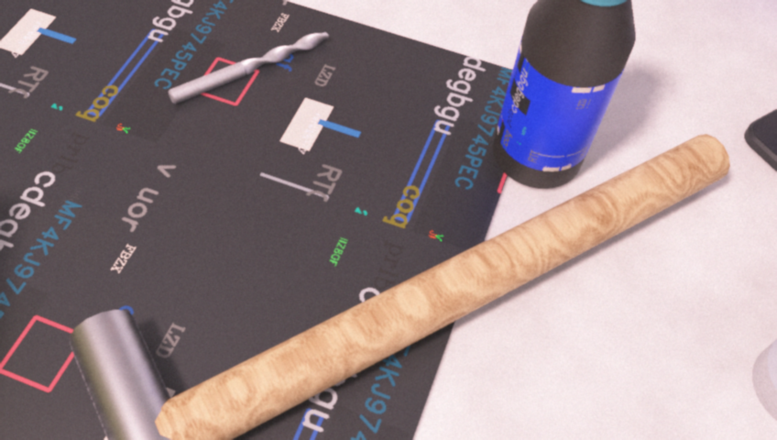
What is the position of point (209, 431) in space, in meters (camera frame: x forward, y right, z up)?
(0.290, -0.068, -0.080)

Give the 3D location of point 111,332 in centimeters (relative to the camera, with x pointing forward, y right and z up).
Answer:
(30.4, -11.0, -4.4)

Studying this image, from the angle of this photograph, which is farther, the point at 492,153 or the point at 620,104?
the point at 620,104

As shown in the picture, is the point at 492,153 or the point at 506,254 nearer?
the point at 506,254

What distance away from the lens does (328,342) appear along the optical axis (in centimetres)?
30.8

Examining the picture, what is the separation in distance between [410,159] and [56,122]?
183 millimetres

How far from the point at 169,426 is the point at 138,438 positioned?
0.012m

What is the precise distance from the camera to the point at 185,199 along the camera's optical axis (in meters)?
0.372

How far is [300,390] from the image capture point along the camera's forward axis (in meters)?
0.302

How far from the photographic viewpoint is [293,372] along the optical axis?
301 mm

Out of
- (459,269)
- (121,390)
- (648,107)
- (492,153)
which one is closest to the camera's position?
(121,390)

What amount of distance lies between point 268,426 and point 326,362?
0.124 ft

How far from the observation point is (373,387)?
325mm

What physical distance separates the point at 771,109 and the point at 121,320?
0.359 metres

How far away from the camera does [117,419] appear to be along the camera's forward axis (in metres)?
0.287

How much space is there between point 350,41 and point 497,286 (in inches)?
7.09

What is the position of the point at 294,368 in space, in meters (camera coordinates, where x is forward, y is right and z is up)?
(0.301, -0.037, -0.058)

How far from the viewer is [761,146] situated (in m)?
0.405

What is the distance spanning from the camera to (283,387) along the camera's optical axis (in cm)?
29.9

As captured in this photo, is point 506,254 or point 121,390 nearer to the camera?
point 121,390

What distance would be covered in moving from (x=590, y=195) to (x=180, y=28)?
0.806ft

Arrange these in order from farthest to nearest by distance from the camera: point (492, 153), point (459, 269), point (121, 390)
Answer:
point (492, 153), point (459, 269), point (121, 390)

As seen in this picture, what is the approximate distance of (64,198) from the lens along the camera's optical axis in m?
0.368
